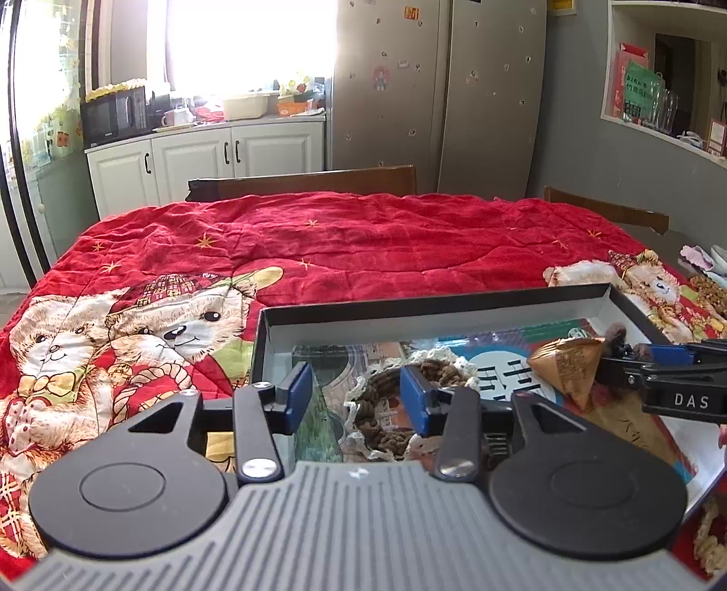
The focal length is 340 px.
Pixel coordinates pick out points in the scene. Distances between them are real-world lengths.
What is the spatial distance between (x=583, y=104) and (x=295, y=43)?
159.6 centimetres

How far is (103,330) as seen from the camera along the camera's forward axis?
23.9 cm

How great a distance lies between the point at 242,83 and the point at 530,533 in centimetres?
217.5

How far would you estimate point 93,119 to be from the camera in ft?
4.072

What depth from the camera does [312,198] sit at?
1.568ft

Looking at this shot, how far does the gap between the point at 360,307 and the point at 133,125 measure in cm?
182.2

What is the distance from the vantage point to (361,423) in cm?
17.4

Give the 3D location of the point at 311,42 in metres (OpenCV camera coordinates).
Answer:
(-0.285, -1.460, 1.610)

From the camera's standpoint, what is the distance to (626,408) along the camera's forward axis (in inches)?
7.24

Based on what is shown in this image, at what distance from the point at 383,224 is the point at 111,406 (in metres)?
0.364

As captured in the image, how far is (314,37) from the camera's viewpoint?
159.4 centimetres

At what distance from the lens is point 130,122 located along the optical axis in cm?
130.5

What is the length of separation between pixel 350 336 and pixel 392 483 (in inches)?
7.05

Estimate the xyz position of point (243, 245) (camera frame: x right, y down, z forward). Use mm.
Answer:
(-132, -49, 368)

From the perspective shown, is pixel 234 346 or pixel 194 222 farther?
pixel 194 222

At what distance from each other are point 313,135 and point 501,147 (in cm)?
88.6

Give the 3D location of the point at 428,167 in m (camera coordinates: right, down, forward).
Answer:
(0.284, -0.504, 1.319)

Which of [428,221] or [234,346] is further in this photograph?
[428,221]

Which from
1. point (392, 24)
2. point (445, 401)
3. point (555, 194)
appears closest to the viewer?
point (445, 401)

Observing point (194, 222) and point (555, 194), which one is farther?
point (555, 194)

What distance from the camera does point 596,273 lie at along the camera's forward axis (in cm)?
34.7

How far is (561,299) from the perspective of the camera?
262 millimetres

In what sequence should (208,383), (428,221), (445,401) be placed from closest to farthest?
(445,401) < (208,383) < (428,221)
